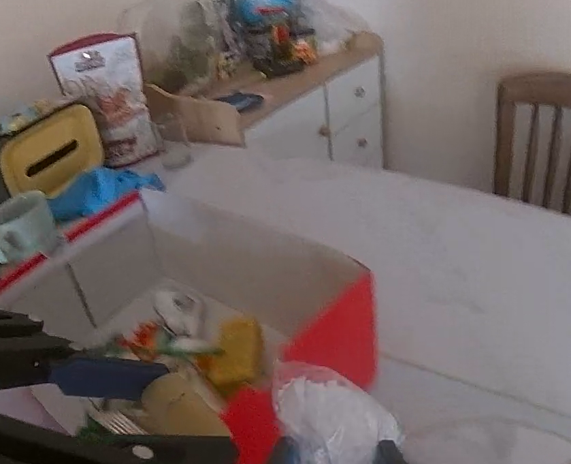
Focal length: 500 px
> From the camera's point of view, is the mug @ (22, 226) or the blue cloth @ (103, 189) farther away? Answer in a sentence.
My answer is the blue cloth.
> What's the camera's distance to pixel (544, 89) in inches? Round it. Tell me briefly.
Estimated at 38 in.
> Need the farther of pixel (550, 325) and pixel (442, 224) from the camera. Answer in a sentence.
The farther one is pixel (442, 224).
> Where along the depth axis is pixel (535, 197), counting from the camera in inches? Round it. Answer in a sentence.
I'd estimate 44 in.
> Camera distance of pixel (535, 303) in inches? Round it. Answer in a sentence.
Its depth is about 17 in.
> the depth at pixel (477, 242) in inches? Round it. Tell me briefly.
Roughly 20 in.
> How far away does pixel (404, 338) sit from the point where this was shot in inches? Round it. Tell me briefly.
Depth: 17 in.
